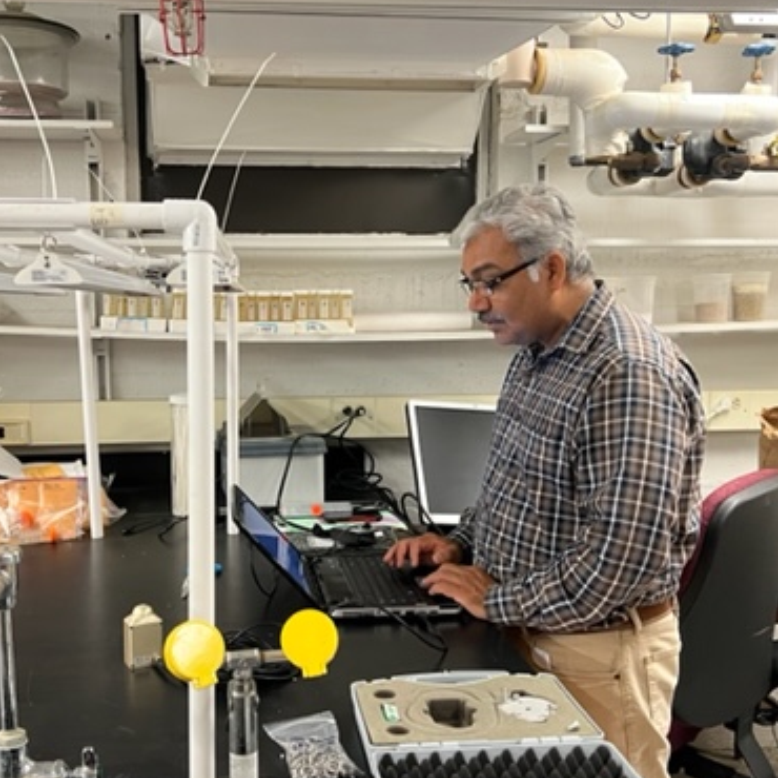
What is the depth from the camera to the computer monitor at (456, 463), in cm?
249.6
